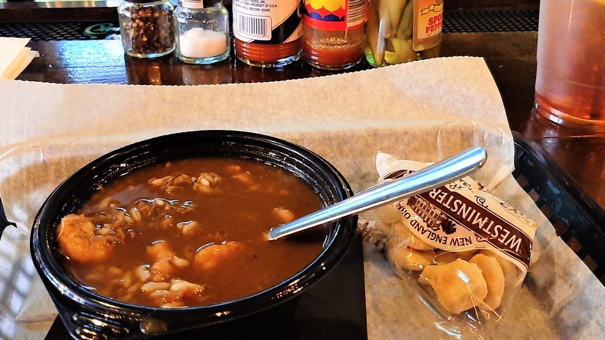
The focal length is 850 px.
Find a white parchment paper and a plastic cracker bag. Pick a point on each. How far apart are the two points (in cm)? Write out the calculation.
White parchment paper: at (282, 112), depth ≈ 50.4 cm
Plastic cracker bag: at (454, 249), depth ≈ 41.3 cm
Gap in the image plane ≈ 10.7 cm
Depth gap = 50.4 − 41.3 = 9.1 cm
Distance = √(gap in the image plane² + depth gap²) = √(10.7² + 9.1²) = 14.0 cm
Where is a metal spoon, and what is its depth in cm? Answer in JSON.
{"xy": [389, 192], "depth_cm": 37.4}
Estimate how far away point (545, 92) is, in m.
0.525
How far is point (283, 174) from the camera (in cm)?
43.3
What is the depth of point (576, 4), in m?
0.485
